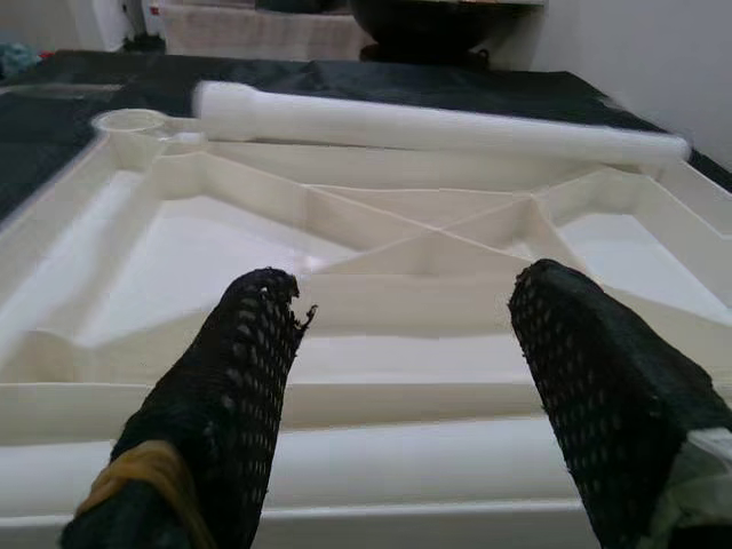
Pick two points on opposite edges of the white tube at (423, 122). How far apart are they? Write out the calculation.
Physical size ≈ 38.1 cm
Endpoints: (195, 109), (680, 138)
Apparent size = √((680 − 195)² + (138 − 109)²) = 486 px
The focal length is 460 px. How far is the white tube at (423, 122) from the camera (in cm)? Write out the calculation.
Depth = focal length × physical size ÷ apparent size = 460 × 38.1 ÷ 486 = 36.1 cm
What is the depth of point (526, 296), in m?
0.092
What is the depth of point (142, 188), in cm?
30.6
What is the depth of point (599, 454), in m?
0.067
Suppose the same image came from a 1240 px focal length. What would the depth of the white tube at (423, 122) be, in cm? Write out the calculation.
Depth = focal length × physical size ÷ apparent size = 1240 × 38.1 ÷ 486 = 97.2 cm
